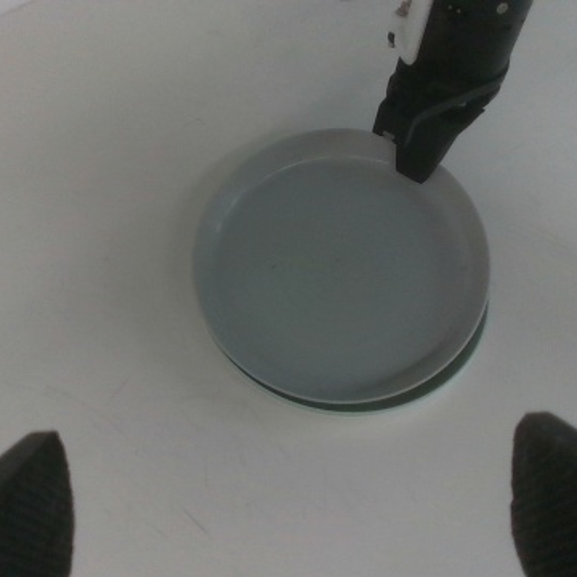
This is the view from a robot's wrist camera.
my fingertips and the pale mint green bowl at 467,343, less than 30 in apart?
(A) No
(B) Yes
B
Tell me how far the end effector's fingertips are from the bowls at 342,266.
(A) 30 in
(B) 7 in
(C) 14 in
C
